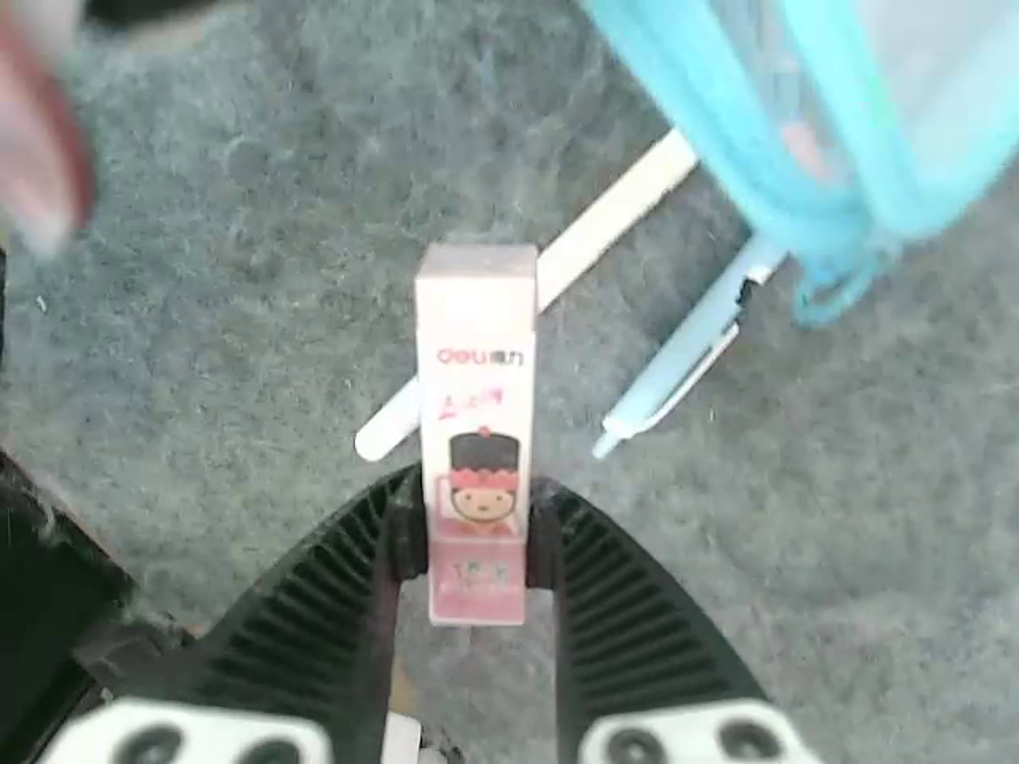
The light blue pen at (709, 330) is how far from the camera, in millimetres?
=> The depth is 229 mm.
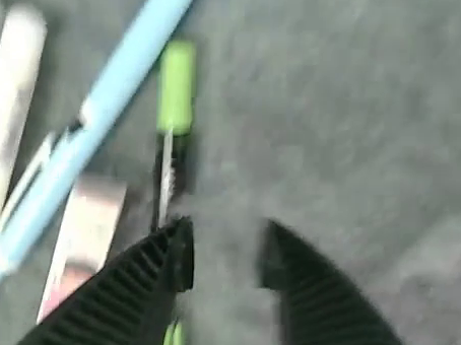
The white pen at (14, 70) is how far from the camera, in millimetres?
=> The depth is 135 mm.
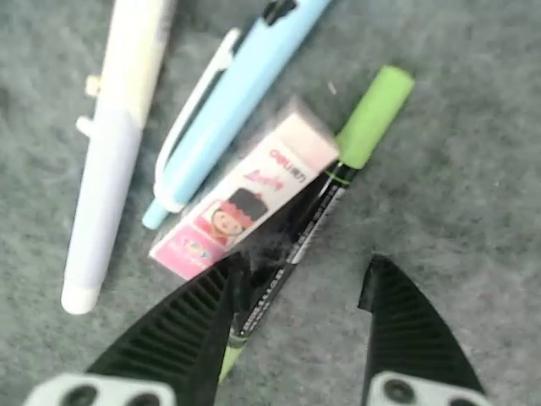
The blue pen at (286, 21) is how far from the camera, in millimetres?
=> The depth is 88 mm.
